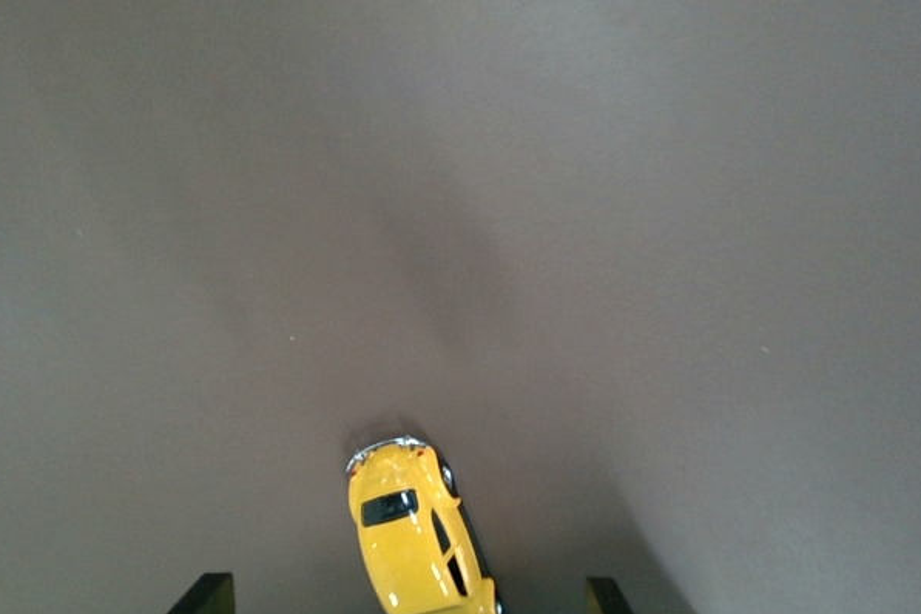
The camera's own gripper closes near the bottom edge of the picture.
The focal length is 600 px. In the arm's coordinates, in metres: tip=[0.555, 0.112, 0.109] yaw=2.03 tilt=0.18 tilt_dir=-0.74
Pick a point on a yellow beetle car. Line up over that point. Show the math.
Yellow beetle car: pixel (420, 549)
Going straight down, the gripper lands at: (469, 458)
Gap right in the picture ≈ -0.016 m
Gap up in the picture ≈ -0.029 m
Picture right, in the arm's axes = (cos(yaw), sin(yaw)) = (cos(2.03), sin(2.03)) = (-0.443, 0.896)
Picture up, in the arm's axes = (-sin(yaw), cos(yaw)) = (-0.896, -0.443)
Move = gap right × picture right + gap up × picture up = -0.016 × (-0.443, 0.896) + (-0.029) × (-0.896, -0.443) = (0.033, -0.001) m
Goal = tip + move = (0.555, 0.112) + (0.033, -0.001) = (0.588, 0.111) m
Distance to move = √(0.033² + (-0.001)²) = 0.033 m
Already lined up (within 0.02 m)? 0.033 ≥ 0.02, so no
